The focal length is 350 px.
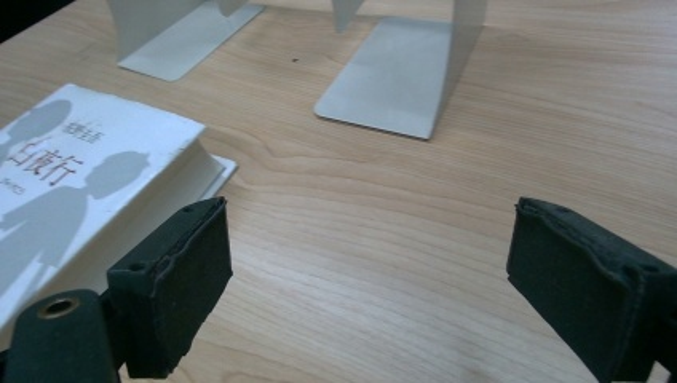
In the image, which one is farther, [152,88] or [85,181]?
[152,88]

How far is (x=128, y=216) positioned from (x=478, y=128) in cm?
19.6

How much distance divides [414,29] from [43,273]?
0.282m

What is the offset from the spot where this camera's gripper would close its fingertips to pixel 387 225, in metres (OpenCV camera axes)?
(0.017, 0.011, 0.068)

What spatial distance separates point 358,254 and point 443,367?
0.062m

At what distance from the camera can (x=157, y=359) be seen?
0.212 ft

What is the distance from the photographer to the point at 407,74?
0.246m

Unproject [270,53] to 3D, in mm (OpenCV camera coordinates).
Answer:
(-58, -119, 299)

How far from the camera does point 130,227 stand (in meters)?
0.171

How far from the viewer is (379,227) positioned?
0.593 feet

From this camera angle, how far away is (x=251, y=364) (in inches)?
5.92

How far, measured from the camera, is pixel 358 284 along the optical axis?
0.164 m

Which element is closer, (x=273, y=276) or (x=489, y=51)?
(x=273, y=276)

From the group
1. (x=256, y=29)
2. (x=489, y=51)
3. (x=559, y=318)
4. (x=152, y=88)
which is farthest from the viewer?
(x=256, y=29)

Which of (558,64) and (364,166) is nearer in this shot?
(364,166)

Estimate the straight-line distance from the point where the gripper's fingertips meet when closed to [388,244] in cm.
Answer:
6.7

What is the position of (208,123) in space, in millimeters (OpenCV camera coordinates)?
(-95, -50, 255)

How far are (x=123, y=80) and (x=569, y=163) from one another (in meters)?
0.356

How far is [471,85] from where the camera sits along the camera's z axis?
9.13 inches

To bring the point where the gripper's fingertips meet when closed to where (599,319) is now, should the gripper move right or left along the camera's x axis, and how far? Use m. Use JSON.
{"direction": "right", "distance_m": 0.042}

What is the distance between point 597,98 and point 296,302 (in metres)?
0.211

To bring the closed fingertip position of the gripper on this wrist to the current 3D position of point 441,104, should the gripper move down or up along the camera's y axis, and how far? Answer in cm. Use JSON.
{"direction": "up", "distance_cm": 6.1}

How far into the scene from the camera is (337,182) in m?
0.202

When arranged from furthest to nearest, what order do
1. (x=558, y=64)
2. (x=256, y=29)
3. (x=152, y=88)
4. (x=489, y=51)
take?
(x=256, y=29) > (x=152, y=88) > (x=489, y=51) > (x=558, y=64)

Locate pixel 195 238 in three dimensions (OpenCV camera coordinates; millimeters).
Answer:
(-31, 10, 76)

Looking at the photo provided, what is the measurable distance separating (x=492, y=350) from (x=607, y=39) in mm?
229

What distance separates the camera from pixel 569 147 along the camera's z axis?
18.9 cm
